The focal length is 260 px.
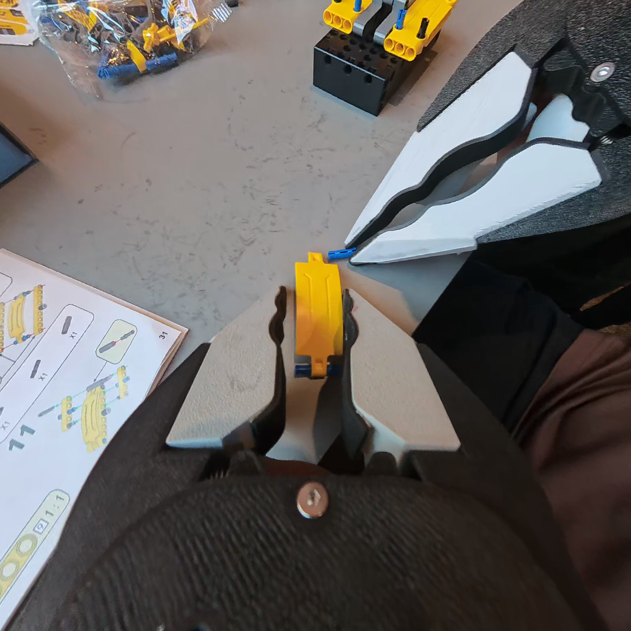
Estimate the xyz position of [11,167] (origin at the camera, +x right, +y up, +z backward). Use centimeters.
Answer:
(-19.2, 9.3, -16.7)

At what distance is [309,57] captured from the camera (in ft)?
0.699

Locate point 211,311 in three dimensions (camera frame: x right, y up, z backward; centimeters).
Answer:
(-5.9, 0.2, -15.0)

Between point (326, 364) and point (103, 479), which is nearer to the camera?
point (103, 479)

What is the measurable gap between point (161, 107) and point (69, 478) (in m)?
0.237

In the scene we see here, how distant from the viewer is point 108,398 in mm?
134

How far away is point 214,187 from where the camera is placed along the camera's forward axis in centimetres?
17.5

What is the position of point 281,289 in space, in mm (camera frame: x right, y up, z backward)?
(-16, 13, -129)

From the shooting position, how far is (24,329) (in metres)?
0.143

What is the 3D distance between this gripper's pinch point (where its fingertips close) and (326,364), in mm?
45

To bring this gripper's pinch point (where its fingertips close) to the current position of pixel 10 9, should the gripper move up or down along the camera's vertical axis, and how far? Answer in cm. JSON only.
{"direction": "up", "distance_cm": 23.7}

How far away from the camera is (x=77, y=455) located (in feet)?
0.411

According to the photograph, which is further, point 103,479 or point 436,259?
point 436,259

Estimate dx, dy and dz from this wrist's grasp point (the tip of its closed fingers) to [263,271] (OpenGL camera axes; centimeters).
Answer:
(-3.1, 1.2, -0.6)

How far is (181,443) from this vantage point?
0.208 ft

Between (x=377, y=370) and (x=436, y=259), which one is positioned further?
(x=436, y=259)

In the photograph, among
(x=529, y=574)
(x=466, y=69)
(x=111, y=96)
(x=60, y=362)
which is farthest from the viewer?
(x=111, y=96)

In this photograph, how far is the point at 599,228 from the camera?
0.531 metres

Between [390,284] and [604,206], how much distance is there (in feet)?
0.291

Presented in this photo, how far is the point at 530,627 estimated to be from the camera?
3.7 centimetres

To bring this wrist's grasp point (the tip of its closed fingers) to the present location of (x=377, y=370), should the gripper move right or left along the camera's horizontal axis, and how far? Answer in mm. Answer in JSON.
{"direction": "right", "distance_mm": 20}

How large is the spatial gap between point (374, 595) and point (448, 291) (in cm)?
25.7

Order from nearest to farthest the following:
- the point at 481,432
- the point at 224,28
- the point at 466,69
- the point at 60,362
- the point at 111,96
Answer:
the point at 481,432, the point at 466,69, the point at 60,362, the point at 111,96, the point at 224,28

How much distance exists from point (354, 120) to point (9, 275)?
24.1 cm

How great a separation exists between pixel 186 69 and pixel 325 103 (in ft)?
0.367

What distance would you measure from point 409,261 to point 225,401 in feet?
0.443

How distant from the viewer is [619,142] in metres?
0.090
